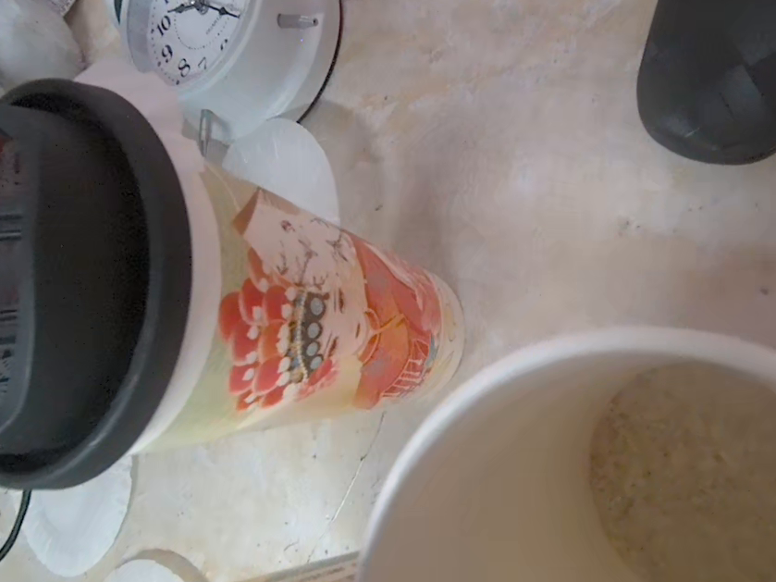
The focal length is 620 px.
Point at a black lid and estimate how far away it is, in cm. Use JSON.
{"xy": [43, 254], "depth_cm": 12.2}
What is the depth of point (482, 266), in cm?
29.1
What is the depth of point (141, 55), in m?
0.342
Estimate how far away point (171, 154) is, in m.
0.143
